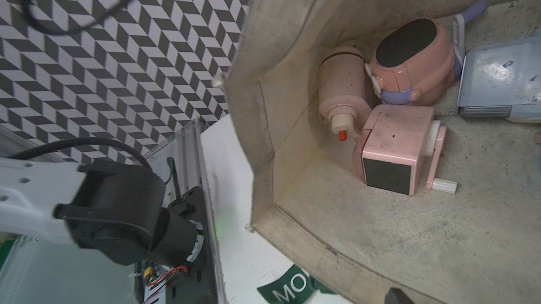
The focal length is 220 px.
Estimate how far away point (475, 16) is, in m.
0.211
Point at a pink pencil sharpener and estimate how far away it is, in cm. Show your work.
Pixel: (401, 133)
Edges: (354, 150), (441, 150)
Size in the image = 441 - 354 = 87 px
Physical size ≈ 7.8 cm
Depth = focal length * physical size / size in the image = 220 * 7.8 / 87 = 19.7 cm
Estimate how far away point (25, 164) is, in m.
0.195
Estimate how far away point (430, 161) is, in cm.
21.8
